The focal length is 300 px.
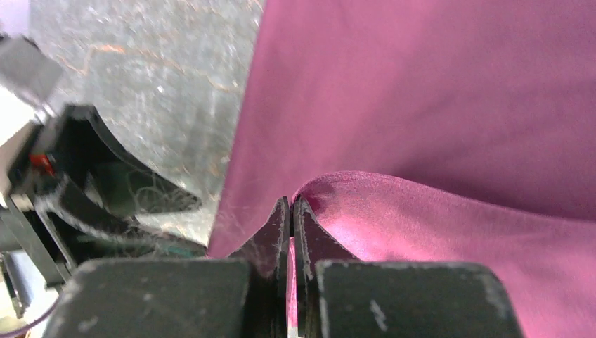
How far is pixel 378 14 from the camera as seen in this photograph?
0.563 feet

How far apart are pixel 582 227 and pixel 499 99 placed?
0.066 metres

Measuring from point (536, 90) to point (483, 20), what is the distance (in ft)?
0.135

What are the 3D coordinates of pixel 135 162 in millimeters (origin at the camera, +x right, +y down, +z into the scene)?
(-127, -6, 238)

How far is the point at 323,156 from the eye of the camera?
7.88 inches

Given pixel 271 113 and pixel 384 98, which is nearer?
pixel 384 98

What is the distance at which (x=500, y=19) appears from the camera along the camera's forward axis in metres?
0.140

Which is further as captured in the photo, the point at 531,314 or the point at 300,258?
the point at 531,314

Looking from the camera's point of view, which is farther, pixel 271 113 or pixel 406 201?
pixel 271 113

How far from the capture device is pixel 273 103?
22.0cm

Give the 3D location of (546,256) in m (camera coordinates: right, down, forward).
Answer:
(0.113, 0.039, 0.136)

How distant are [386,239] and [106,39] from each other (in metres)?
0.378

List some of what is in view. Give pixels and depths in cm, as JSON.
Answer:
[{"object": "napkin", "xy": [436, 218], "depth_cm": 15.1}]

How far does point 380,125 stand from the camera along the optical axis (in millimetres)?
177

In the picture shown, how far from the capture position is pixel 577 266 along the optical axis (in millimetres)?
131

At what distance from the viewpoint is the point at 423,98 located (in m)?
0.163

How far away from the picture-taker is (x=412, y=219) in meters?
0.155

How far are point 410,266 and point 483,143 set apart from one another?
145 mm
